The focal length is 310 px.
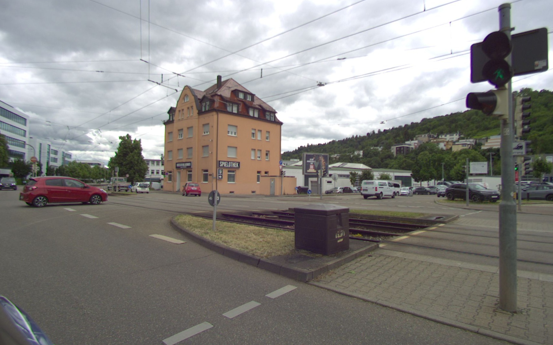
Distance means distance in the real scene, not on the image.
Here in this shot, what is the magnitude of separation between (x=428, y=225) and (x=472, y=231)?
206 cm

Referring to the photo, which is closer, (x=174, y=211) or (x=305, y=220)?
(x=305, y=220)

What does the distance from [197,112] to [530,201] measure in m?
39.8

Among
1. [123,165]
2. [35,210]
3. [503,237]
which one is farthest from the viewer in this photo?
[123,165]

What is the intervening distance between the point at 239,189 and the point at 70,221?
35.9m

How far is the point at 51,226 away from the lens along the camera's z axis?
928 centimetres

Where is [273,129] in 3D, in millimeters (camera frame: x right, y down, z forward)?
(-642, -7107, 51864)

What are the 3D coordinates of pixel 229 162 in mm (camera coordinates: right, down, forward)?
(-6963, -1428, 44701)

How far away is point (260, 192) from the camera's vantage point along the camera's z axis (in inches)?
1594

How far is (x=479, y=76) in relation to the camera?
12.8 ft

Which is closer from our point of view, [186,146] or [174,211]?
[174,211]

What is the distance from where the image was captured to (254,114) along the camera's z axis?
4910 cm

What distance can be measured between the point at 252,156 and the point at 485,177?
3221cm

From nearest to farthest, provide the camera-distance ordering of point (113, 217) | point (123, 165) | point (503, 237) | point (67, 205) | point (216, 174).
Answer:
point (503, 237) < point (113, 217) < point (67, 205) < point (216, 174) < point (123, 165)

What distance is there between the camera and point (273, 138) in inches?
2041

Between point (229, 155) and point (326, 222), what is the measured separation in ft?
115

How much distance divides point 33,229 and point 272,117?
45247 mm

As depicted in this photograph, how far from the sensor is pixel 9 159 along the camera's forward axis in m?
75.9

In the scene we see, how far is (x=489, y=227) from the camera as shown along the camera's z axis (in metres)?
10.3

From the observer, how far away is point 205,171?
1757 inches

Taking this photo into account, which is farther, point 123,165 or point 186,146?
point 123,165

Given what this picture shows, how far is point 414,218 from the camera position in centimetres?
1226

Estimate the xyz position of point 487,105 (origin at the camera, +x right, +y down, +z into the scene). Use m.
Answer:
(2.39, -0.75, 3.55)
